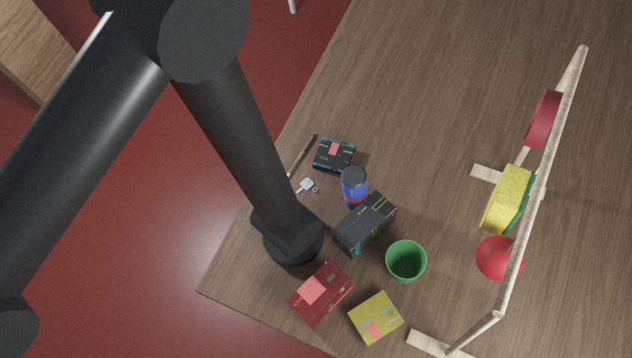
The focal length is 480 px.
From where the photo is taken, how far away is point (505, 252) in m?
0.656

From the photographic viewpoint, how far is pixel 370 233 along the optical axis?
990 mm

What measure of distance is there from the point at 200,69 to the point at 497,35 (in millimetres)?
1029

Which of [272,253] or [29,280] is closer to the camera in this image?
[29,280]

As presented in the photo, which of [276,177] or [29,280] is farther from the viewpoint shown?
[276,177]

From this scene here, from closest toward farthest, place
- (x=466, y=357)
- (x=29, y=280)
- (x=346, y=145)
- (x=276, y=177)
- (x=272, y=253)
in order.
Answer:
(x=29, y=280) → (x=276, y=177) → (x=466, y=357) → (x=272, y=253) → (x=346, y=145)

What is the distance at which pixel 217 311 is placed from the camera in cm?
173.3

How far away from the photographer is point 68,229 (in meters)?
1.951

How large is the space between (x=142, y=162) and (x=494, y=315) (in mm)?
1803

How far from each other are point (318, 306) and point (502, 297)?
45.7 cm

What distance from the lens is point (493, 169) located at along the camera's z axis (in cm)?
107.2

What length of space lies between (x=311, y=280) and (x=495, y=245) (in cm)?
39.7

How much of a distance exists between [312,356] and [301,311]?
0.785 m

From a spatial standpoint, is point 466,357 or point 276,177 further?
point 466,357

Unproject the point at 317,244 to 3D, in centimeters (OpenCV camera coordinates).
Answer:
(0.4, 14.0, 102.0)

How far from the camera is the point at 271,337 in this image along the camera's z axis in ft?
5.482

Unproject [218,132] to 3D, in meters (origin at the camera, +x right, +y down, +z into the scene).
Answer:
(-0.117, -0.056, 0.574)

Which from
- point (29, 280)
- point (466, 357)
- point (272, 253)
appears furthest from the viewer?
point (272, 253)

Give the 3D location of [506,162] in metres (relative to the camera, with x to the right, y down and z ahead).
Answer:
(0.435, -0.037, 1.088)

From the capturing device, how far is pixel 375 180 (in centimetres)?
110.7

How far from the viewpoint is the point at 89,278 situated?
184.7 cm

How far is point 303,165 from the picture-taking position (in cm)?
114.7

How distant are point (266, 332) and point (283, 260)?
769mm
